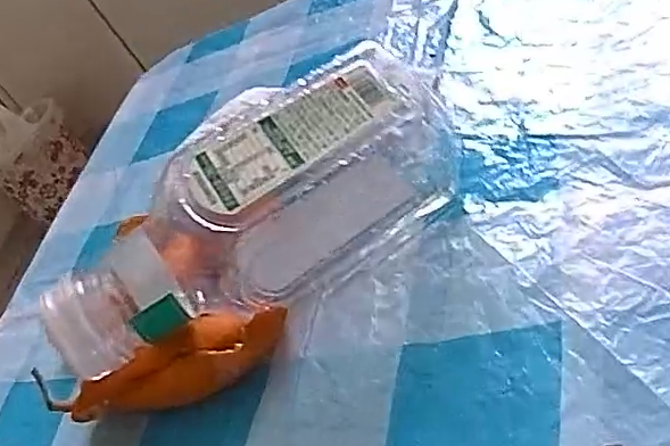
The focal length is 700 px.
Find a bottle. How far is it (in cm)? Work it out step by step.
Position in the image: (315, 178)
Endpoints: (41, 299), (445, 121)
Span in pixels = √((445 - 41)² + (299 - 121)²) = 441 px
True span ≈ 16.1 cm
Depth = focal length · true span / span in pixels = 700 · 16.1 / 441 = 25.6 cm
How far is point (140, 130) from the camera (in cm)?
48.0
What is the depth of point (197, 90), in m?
0.47
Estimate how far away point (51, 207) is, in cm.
139.6
